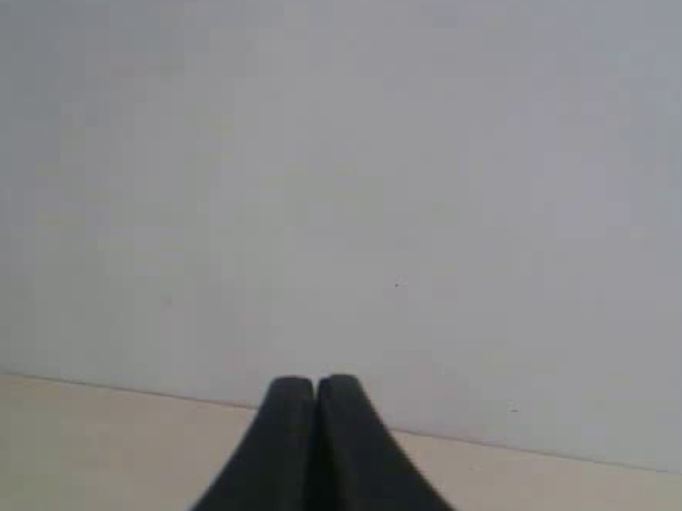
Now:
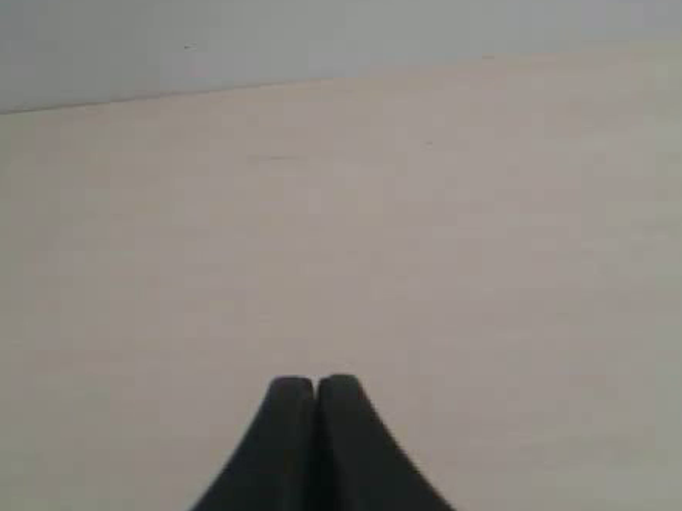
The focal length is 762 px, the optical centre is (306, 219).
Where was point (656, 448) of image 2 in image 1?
out of view
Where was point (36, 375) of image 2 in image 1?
out of view
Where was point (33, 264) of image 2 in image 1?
out of view
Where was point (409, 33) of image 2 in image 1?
out of view
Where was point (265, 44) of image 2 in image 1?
[598, 426]
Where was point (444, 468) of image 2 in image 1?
out of view
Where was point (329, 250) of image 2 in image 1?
out of view
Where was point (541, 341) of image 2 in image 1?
out of view
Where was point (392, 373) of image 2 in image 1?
out of view
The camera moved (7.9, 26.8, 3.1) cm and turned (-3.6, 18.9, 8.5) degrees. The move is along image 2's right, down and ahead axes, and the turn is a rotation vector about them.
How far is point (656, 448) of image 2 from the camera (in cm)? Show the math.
Same point in image 1: out of view, so can't triangulate
Depth by eye ≈ 33.4 cm
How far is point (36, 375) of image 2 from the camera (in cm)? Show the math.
Same point in image 1: out of view, so can't triangulate
Depth by eye ≈ 41.5 cm
